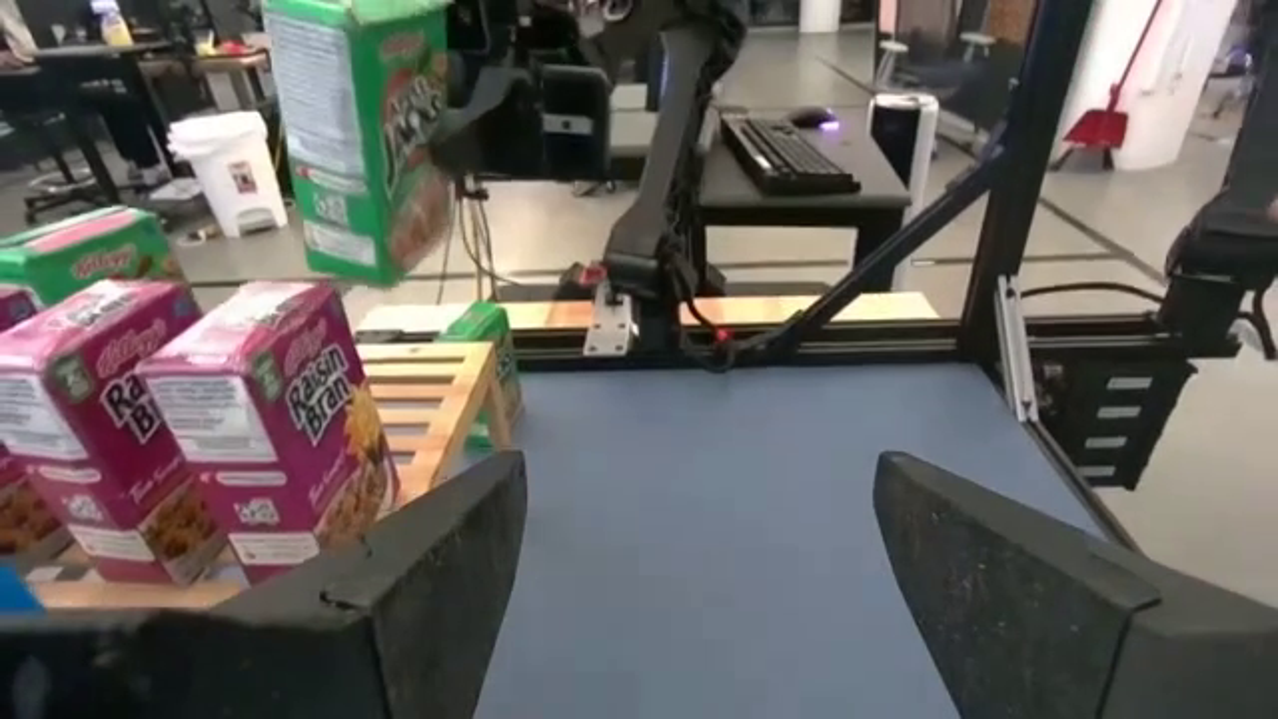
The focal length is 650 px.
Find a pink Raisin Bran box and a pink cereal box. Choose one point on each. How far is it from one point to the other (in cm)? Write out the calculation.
Pink Raisin Bran box: pixel (254, 380), depth ≈ 22.7 cm
Pink cereal box: pixel (90, 440), depth ≈ 24.7 cm
Difference across the image ≈ 8.0 cm
Depth difference = 24.7 - 22.7 = 2.0 cm
Distance = √(difference across the image² + depth difference²) = √(8.0² + 2.0²) = 8.2 cm
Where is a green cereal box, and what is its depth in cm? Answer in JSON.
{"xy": [356, 48], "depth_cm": 23.3}
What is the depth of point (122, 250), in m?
0.36
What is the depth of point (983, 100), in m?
4.44
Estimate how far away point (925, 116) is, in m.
1.58
